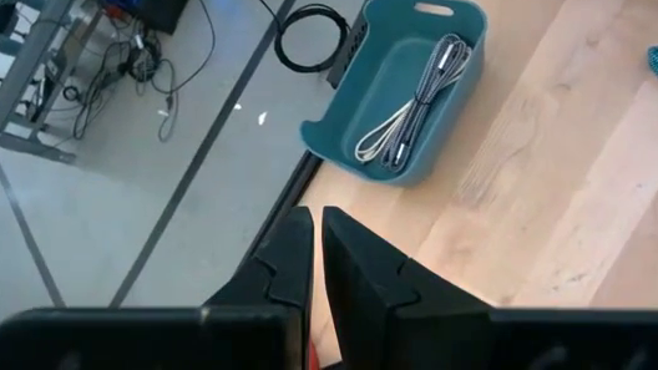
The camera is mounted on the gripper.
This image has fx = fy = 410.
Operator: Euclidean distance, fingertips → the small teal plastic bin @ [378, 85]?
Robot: roughly 42.9 centimetres
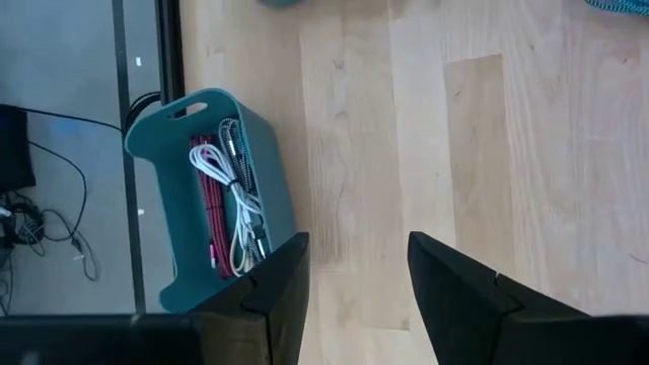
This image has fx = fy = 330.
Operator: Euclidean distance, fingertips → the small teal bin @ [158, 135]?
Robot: roughly 31.1 centimetres
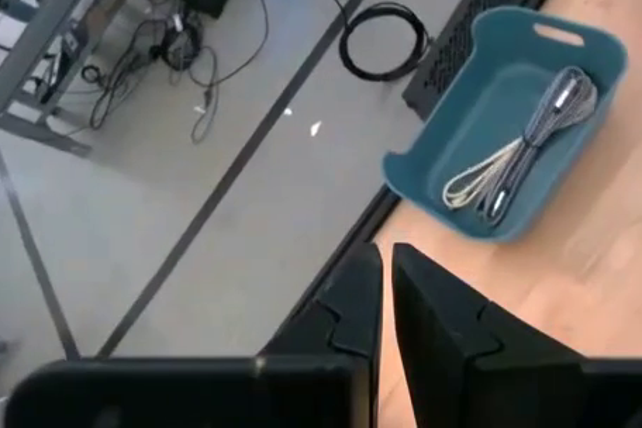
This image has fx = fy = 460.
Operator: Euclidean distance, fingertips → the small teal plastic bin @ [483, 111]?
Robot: roughly 40.7 centimetres
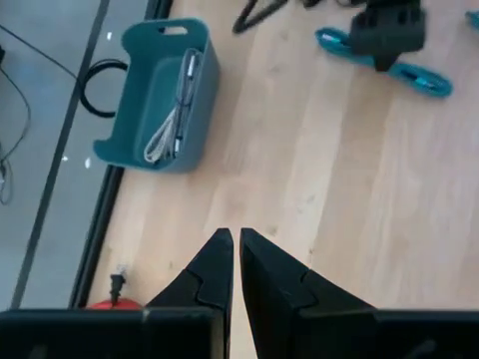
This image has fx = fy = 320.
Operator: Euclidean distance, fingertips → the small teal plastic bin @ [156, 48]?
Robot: roughly 44.2 centimetres
